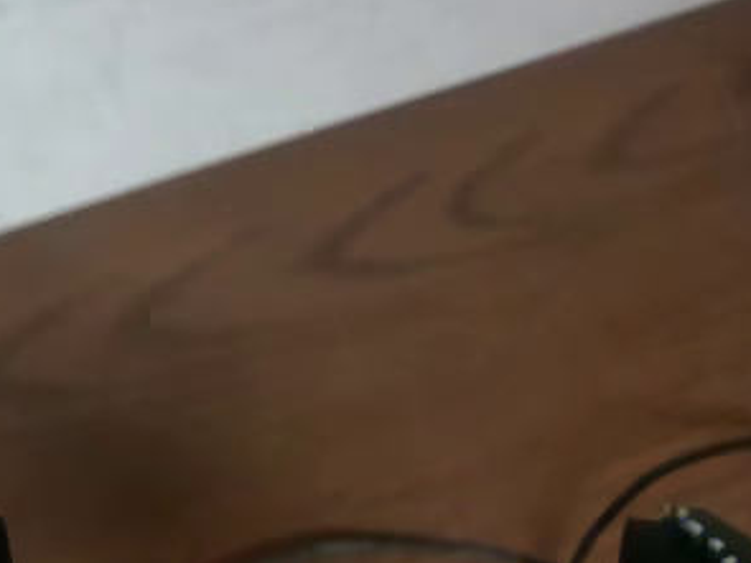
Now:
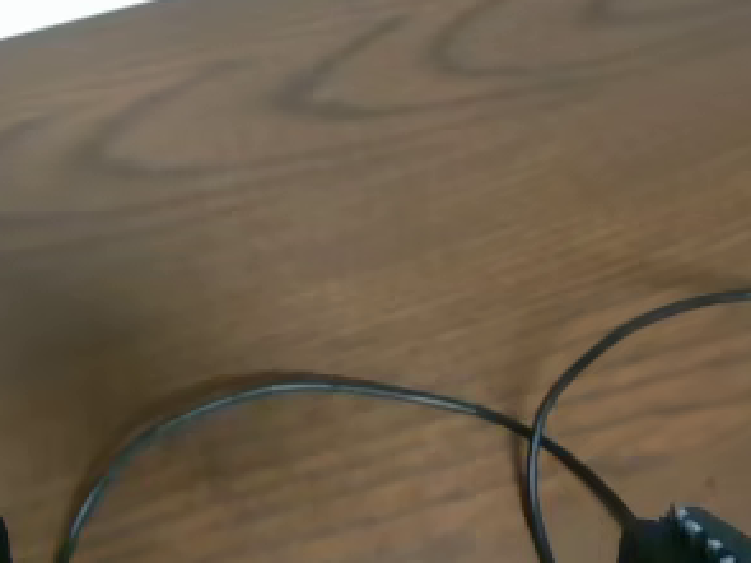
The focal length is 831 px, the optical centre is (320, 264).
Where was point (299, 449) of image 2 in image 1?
out of view
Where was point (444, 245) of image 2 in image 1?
[477, 395]
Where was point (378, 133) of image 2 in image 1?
[407, 287]
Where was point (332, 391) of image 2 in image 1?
[377, 547]
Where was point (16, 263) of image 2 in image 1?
[72, 432]
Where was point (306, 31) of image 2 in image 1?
[334, 192]
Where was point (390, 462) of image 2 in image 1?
out of view
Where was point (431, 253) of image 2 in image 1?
[465, 403]
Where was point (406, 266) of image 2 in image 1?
[441, 417]
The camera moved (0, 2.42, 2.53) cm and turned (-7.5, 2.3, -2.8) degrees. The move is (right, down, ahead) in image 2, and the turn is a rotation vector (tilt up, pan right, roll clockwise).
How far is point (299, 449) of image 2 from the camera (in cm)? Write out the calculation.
Same point in image 1: out of view, so can't triangulate
Depth ~ 35.7 cm
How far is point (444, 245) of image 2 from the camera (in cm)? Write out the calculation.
Same point in image 1: (477, 395)
Lens distortion: small
With the camera's turn undone = (477, 395) rotated by (7.5, -2.3, 2.8) degrees = (437, 291)
Shift in y = 291 - 245 = 46 px
Pixels from centre = 291 - 264 = 27 px
Depth = (focal length * move down - pixels from centre * move ahead) / shift = (831 * 2.42 - 27 * 2.53) / 46 = (2011.02 - 68.31) / 46 = 1942.71 / 46 = 42.2 cm
